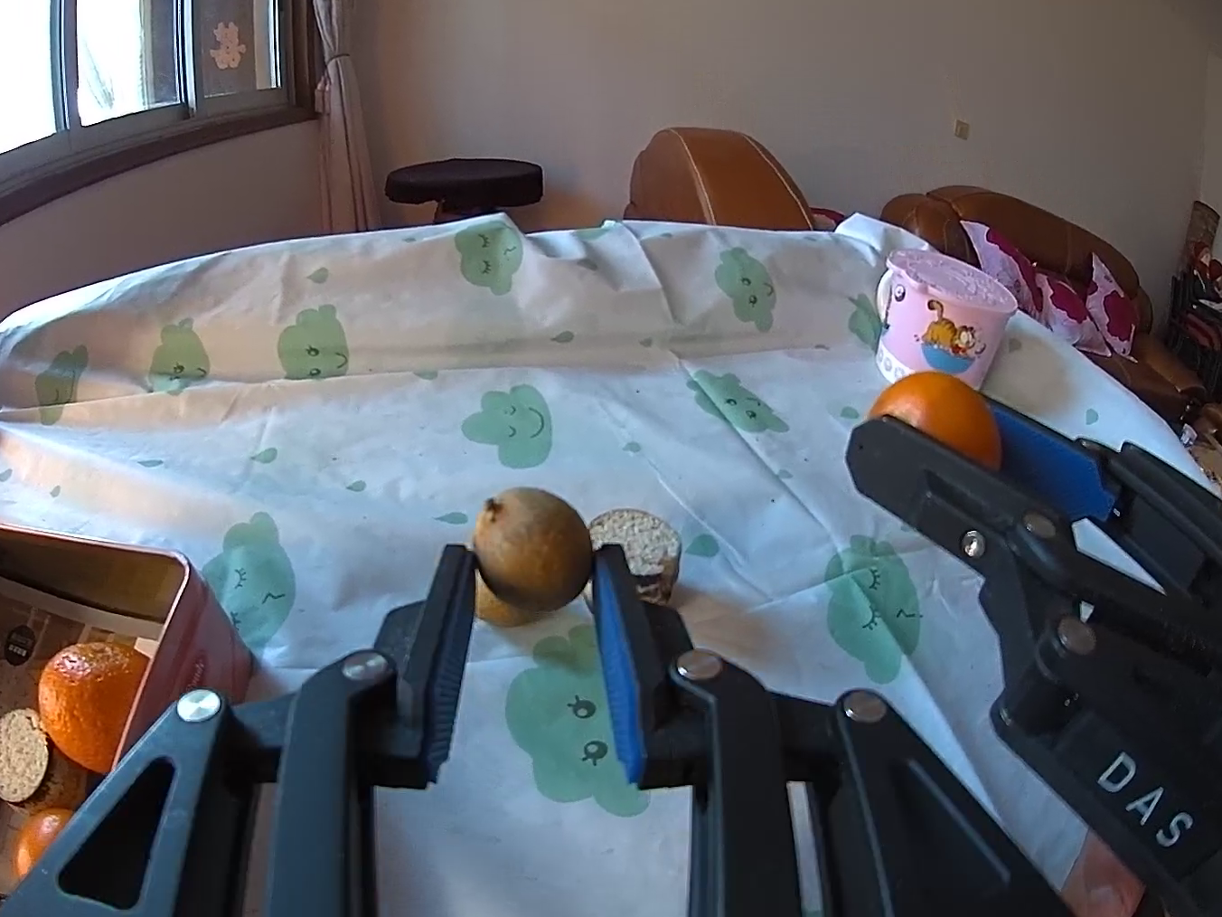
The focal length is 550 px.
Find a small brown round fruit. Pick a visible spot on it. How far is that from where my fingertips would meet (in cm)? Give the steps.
Where the fingertips would meet: pixel (530, 565), depth ~ 13.1 cm
Small brown round fruit: pixel (530, 539), depth ~ 11.0 cm
Ahead = object depth - fingertip depth = 11.0 - 13.1 = -2.1 cm
Right of the fingertips ~ 0.0 cm
Down from the fingertips ~ -1.1 cm
Straight-line distance = sqrt(ahead**2 + right**2 + down**2) = sqrt((-2.1)**2 + 0.0**2 + (-1.1)**2) = 2.4 cm
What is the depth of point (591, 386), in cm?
29.9
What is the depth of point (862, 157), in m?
1.990
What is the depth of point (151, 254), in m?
1.188
